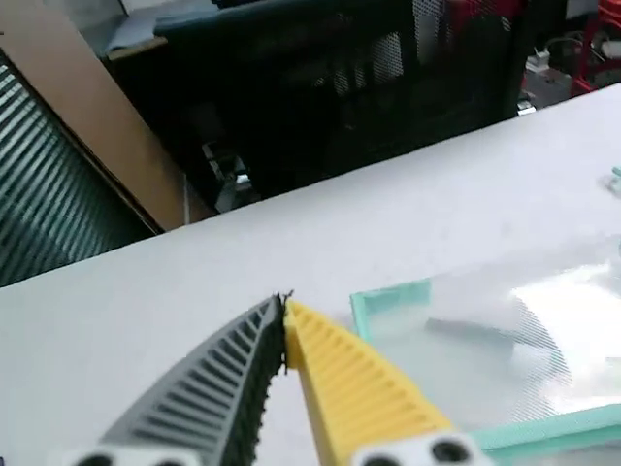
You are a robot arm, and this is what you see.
Input: Find the real distance, not the image one, between the point at (x=96, y=374) and the dark chair seen at (x=388, y=78). In inches, please. Roughly is fine. Just the number.
Output: 19
Input: Of the two, the point at (x=96, y=374) and the dark chair seen at (x=388, y=78), which is closest to the camera?
Output: point at (x=96, y=374)
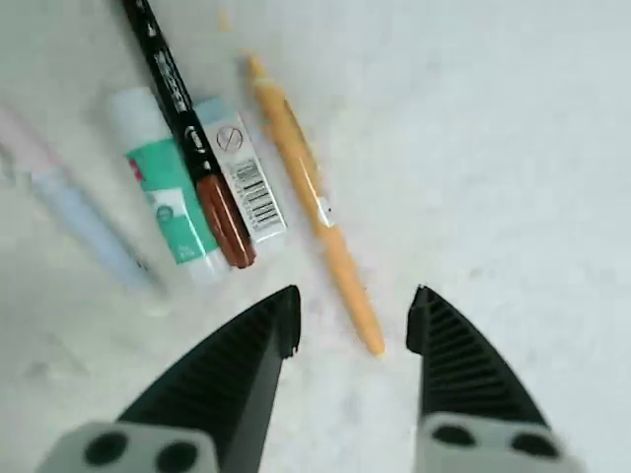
Input: Find the real distance, not the image one, between the pale pen seen at (x=85, y=211) and the orange pen seen at (x=311, y=193). In inches, please. Roughly is fine. Just the number.
Output: 4
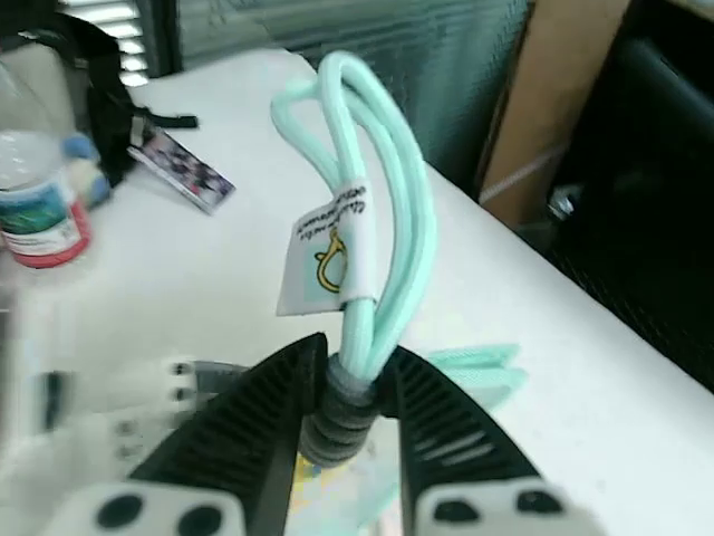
Input: Find the real distance, not the image one, between the point at (x=140, y=147) and the grey collar seen at (x=340, y=421). In inches, please. Roughly is fine. Just the number.
Output: 18
